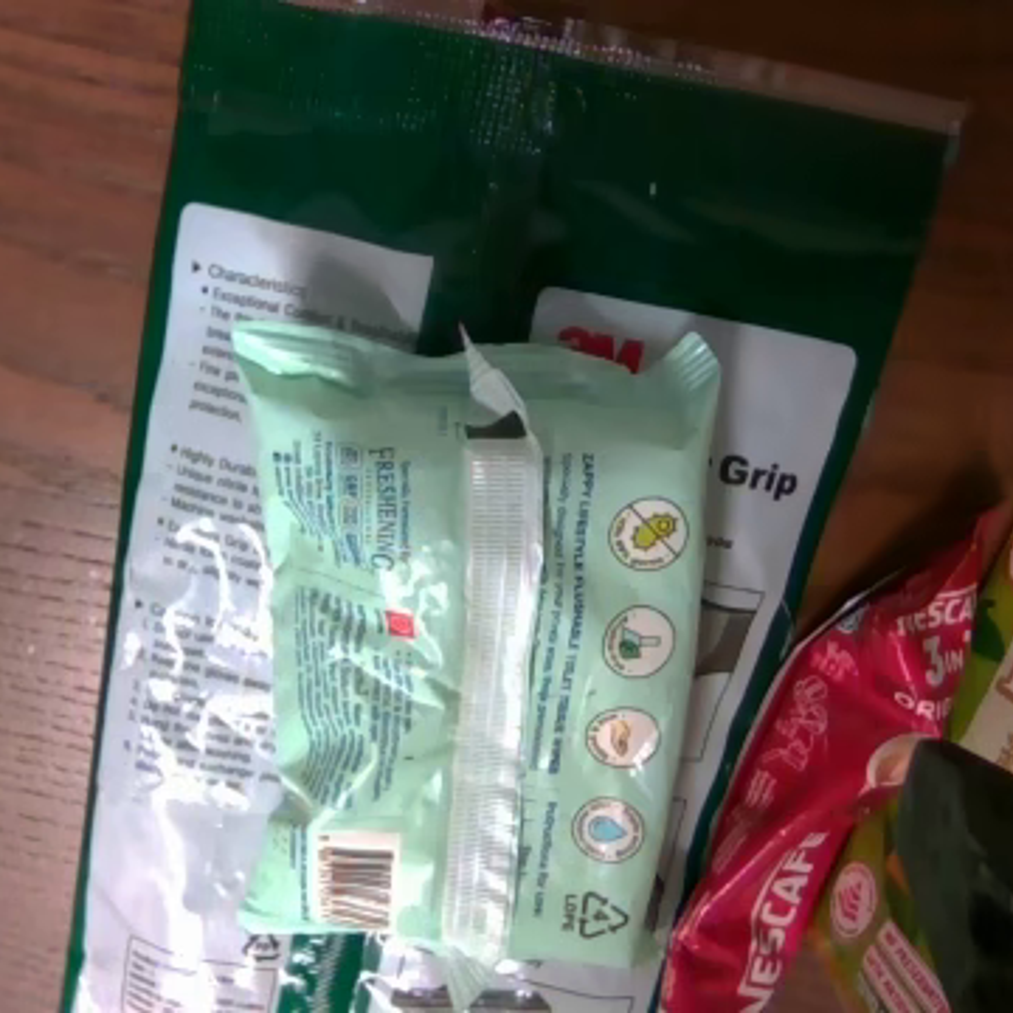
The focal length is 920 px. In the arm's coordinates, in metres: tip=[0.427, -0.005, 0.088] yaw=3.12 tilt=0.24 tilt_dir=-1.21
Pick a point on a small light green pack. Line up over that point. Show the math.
Small light green pack: pixel (485, 476)
Where the gripper would land: (450, 640)
Error right in the image ≈ 0.005 m
Error up in the image ≈ 0.028 m
Image right, in the arm's axes = (cos(yaw), sin(yaw)) = (cos(3.12), sin(3.12)) = (-1.000, 0.022)
Image up, in the arm's axes = (-sin(yaw), cos(yaw)) = (-0.022, -1.000)
Move = error right * image right + error up * image up = 0.005 * (-1.000, 0.022) + 0.028 * (-0.022, -1.000) = (-0.006, -0.028) m
Goal = tip + move = (0.427, -0.005) + (-0.006, -0.028) = (0.421, -0.033) m
Distance to move = sqrt((-0.006)^2 + (-0.028)^2) = 0.029 m
Lined up already (within 0.02 m)? 0.029 >= 0.02, so no
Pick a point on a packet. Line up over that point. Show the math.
Packet: pixel (865, 685)
Where the gripper would land: (450, 640)
Error right in the image ≈ 0.076 m
Error up in the image ≈ -0.015 m
Image right, in the arm's axes = (cos(yaw), sin(yaw)) = (cos(3.12), sin(3.12)) = (-1.000, 0.022)
Image up, in the arm's axes = (-sin(yaw), cos(yaw)) = (-0.022, -1.000)
Move = error right * image right + error up * image up = 0.076 * (-1.000, 0.022) + (-0.015) * (-0.022, -1.000) = (-0.076, 0.017) m
Goal = tip + move = (0.427, -0.005) + (-0.076, 0.017) = (0.351, 0.012) m
Distance to move = sqrt((-0.076)^2 + 0.017^2) = 0.078 m
Lined up already (within 0.02 m)? 0.078 >= 0.02, so no
